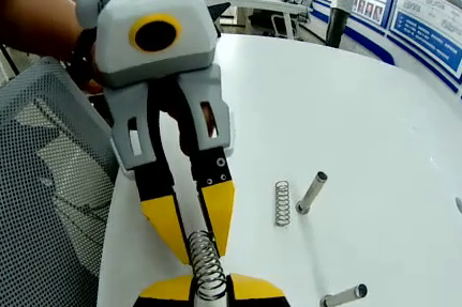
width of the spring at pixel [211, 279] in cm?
1.6 centimeters
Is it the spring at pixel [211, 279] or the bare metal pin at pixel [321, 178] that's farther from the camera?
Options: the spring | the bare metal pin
the bare metal pin
